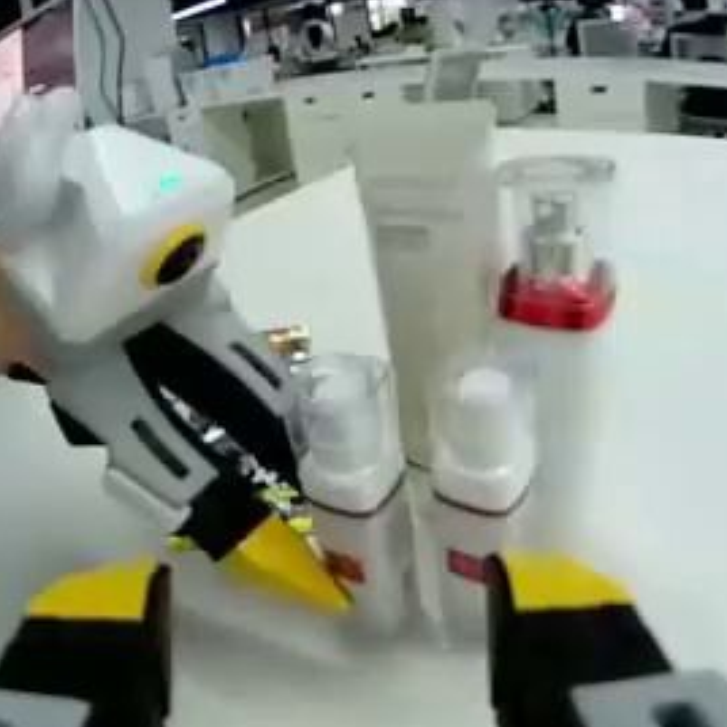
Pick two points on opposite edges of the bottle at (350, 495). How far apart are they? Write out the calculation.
True span ≈ 2.8 cm
Edge pixels: (310, 500), (402, 489)
Apparent span = √((402 - 310)² + (500 - 489)²) = 93 px
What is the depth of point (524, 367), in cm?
18.0
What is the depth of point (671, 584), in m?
0.19
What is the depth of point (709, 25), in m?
2.74
